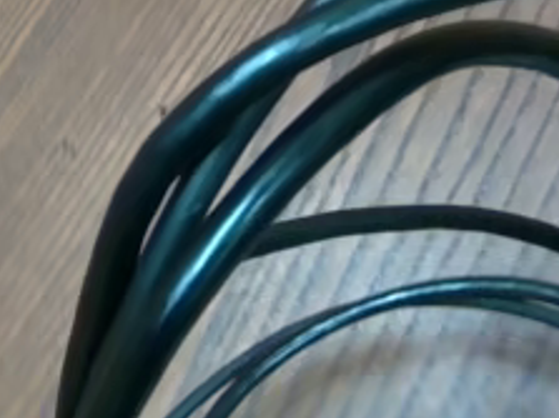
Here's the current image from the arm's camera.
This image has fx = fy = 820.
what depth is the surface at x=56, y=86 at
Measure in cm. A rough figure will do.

Around 30 centimetres

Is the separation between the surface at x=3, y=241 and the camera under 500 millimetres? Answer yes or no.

Yes

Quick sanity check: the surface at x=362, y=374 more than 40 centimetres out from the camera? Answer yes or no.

No

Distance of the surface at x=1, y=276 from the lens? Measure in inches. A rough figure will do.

Around 11 inches

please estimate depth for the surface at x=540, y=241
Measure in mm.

Around 240 millimetres

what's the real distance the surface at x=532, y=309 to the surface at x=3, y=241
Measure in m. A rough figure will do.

Around 0.17 metres

